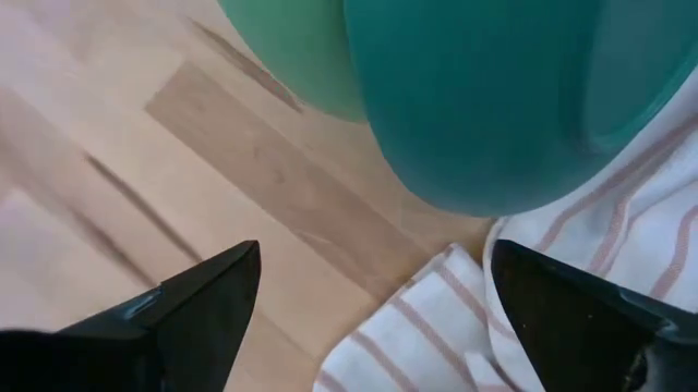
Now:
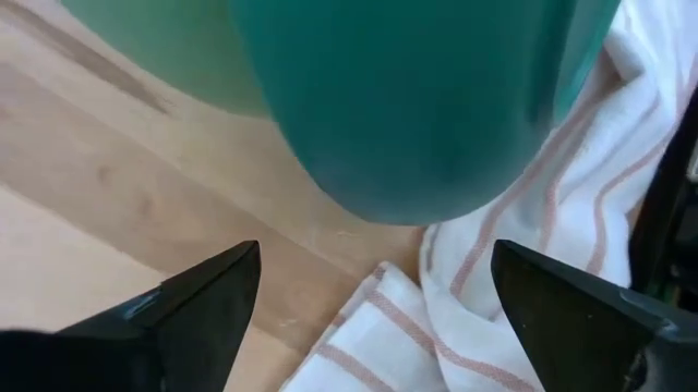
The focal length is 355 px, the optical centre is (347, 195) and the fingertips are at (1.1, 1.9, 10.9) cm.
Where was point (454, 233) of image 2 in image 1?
[520, 229]
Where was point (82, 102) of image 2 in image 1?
[248, 102]
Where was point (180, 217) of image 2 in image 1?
[303, 189]
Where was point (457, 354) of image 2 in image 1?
[505, 328]
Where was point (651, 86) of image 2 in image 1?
out of view
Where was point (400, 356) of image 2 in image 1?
[458, 320]
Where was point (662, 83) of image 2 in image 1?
out of view
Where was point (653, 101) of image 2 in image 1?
out of view
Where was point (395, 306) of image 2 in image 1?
[457, 280]
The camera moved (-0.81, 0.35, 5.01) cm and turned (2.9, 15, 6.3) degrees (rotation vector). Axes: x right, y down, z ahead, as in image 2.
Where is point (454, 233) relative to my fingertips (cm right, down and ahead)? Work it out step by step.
Match in image 1: (520, 229)
Lens distortion: small
Without the rotation = (520, 229) rotated by (-2.9, -15, -6.3) degrees = (420, 231)
Shift in x = 420 − 454 = -34 px
Pixels from centre = 420 − 347 = 73 px
Depth = (focal length × move right − pixels from centre × move ahead) / shift = (355 × (-0.81) − 73 × 5.01) / (-34) = (-287.55 − 365.73) / (-34) = -653.28 / (-34) = 19.2 cm
Right of the camera = (x − centre x) × depth / focal length = (454 − 347) × 19.2 / 355 = 5.8 cm
Down from the camera = (y − centre y) × depth / focal length = (233 − 195) × 19.2 / 355 = 2.1 cm
From the fingertips = (right, down, depth) − fingertips = (5.8, 2.1, 19.2) − (1.1, 1.9, 10.9) = (4.7, 0.2, 8.3) cm
Between the fingers? no
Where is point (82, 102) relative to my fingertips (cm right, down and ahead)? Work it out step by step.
Match in image 1: (248, 102)
Lens distortion: small
Without the rotation = (248, 102) rotated by (-2.9, -15, -6.3) degrees = (129, 129)
Shift in x = 129 − 82 = 47 px
Pixels from centre = 129 − 347 = -218 px
Depth = (focal length × move right − pixels from centre × move ahead) / shift = (355 × (-0.81) − (-218) × 5.01) / 47 = (-287.55 − (-1092.18)) / 47 = 804.63 / 47 = 17.1 cm
Right of the camera ≈ -13.0 cm
Down from the camera ≈ -4.5 cm
From the fingertips = (right, down, depth) − fingertips = (-13.0, -4.5, 17.1) − (1.1, 1.9, 10.9) = (-14.1, -6.4, 6.2) cm
Between the fingers? no
